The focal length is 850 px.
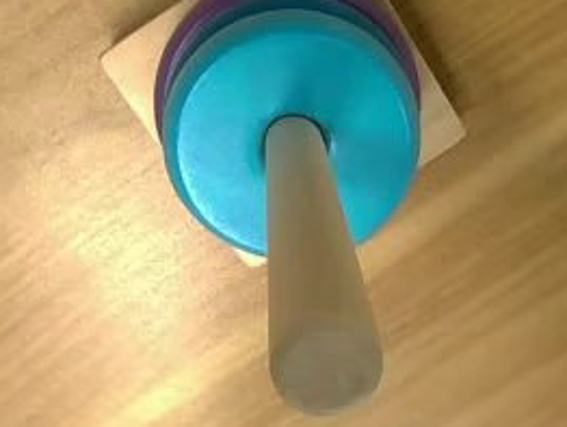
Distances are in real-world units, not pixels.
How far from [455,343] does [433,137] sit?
0.09 m

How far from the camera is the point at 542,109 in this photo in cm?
28.2

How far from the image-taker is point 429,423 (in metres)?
0.32

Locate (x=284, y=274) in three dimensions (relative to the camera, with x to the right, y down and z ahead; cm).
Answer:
(0.0, 0.9, 13.4)

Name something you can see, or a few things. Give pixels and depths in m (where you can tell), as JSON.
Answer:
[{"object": "peg", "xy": [321, 285], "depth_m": 0.124}, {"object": "purple ring", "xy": [176, 48]}, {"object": "light blue ring", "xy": [239, 131]}]

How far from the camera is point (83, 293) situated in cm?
30.2

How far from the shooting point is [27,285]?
0.985 ft

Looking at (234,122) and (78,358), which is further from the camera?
(78,358)

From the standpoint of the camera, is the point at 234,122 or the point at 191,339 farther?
the point at 191,339

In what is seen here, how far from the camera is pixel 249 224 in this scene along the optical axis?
217mm

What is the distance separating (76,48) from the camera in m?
0.27

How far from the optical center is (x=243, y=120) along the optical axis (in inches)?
8.14

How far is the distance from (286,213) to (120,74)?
0.397 ft

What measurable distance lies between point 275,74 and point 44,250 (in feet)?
0.43

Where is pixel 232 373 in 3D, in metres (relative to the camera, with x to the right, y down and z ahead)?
(-0.018, 0.058, 0.313)

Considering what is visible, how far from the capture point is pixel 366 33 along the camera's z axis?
0.693ft

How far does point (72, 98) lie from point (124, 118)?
0.059 ft

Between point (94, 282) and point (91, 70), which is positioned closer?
point (91, 70)
